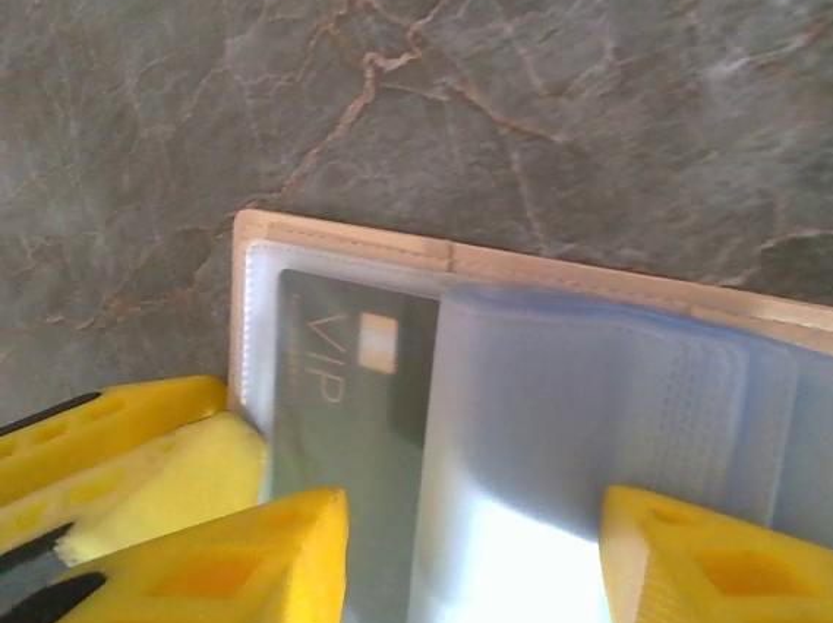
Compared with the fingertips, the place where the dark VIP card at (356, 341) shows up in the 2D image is higher.
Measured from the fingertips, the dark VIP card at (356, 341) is 4.3cm away.
